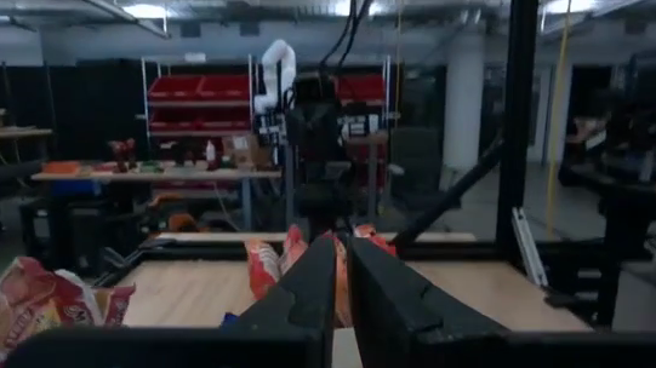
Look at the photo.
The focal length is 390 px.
Seen from the camera, pixel (61,98) lies further off than pixel (214,182) by about 2.6 ft.
Of pixel (297,35) and pixel (103,78), the more distant from the viewpoint is pixel (297,35).
Pixel (408,130) has a depth from the camera of 11.7 ft.
Measured from the camera, pixel (497,34) is 15.6 ft away.
Pixel (16,27) appears at a camera distance of 14.5 ft.
From pixel (16,27) to pixel (103,78) it is 4.9 ft.
Between pixel (61,98) and pixel (497,34), the distance is 16.3 ft.
